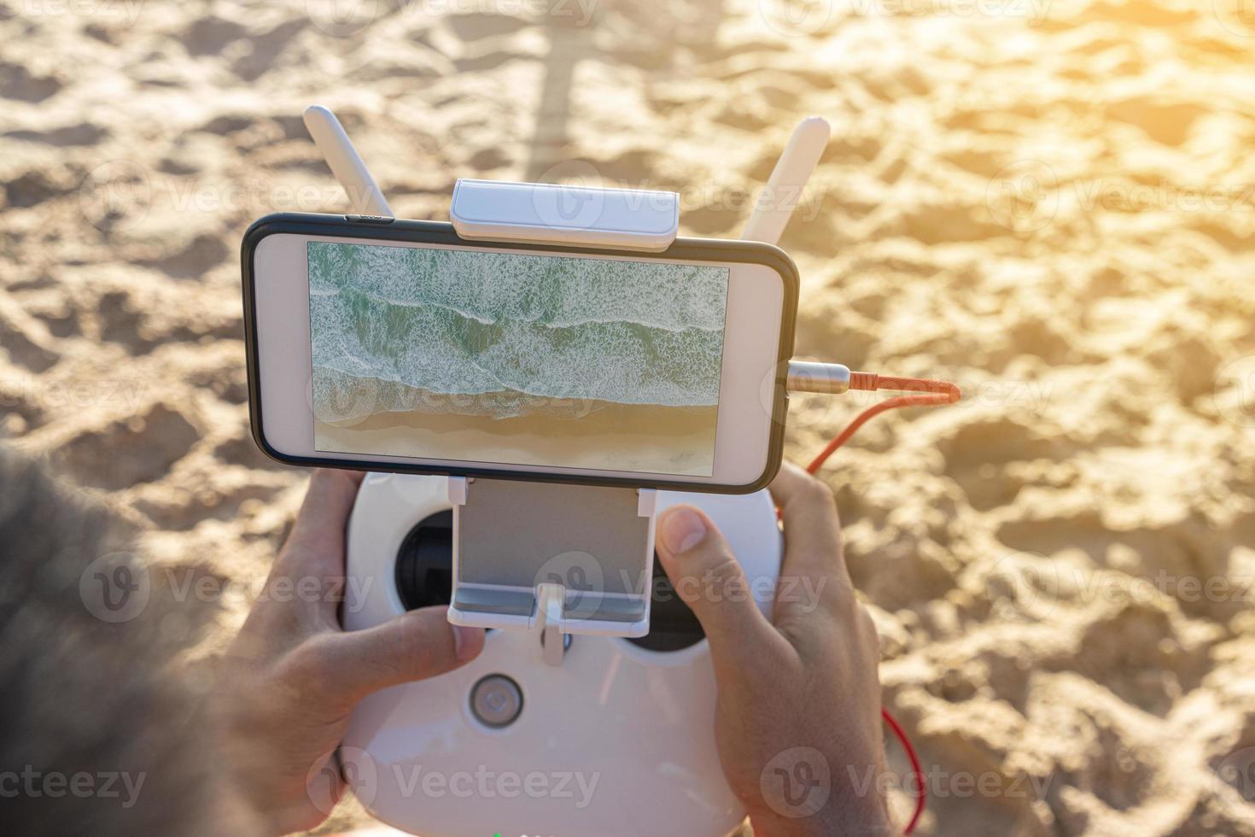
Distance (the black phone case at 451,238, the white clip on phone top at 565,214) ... 3.3 centimeters.
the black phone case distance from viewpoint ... 34.6 centimeters.
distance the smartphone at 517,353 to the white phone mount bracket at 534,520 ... 5.9 centimeters.
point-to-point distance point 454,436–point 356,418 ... 2.9 centimeters.
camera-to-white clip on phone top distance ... 33.8 centimeters.
